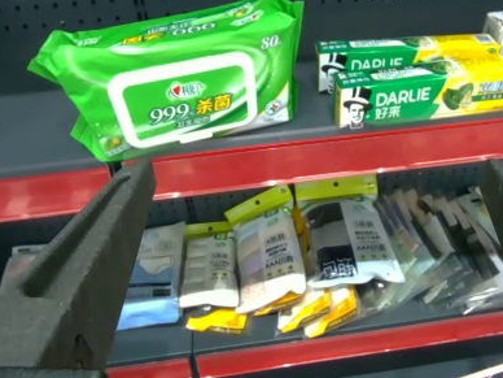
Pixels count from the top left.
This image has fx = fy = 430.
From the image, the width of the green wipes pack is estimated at 4.2 inches.
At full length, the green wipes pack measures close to 7.4 inches.
